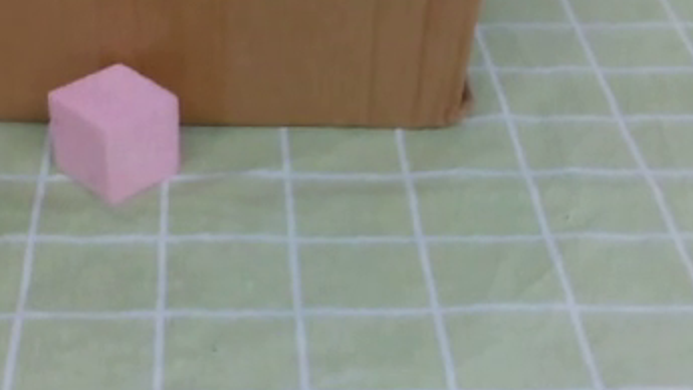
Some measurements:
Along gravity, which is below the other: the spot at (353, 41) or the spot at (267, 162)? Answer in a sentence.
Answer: It's the spot at (267, 162).
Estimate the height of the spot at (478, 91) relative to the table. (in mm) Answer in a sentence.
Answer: It's 0 mm up.
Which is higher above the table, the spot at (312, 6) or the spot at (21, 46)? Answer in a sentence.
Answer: It's the spot at (312, 6).
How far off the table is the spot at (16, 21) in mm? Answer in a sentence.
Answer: Its height is 50 mm.
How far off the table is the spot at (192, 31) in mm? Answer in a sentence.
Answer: It's 47 mm up.
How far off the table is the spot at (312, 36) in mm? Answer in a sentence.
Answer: It's 45 mm up.
